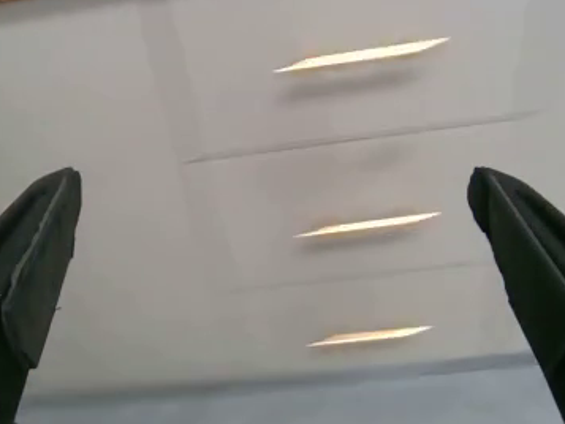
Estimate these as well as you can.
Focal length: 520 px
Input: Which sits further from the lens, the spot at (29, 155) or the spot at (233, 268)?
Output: The spot at (233, 268)
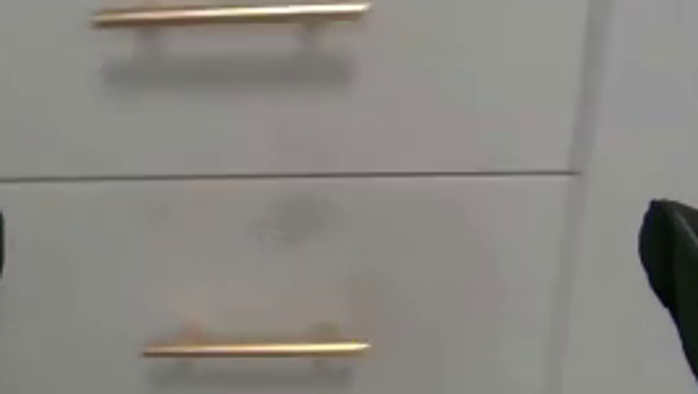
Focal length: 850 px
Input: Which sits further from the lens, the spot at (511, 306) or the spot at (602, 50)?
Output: The spot at (511, 306)
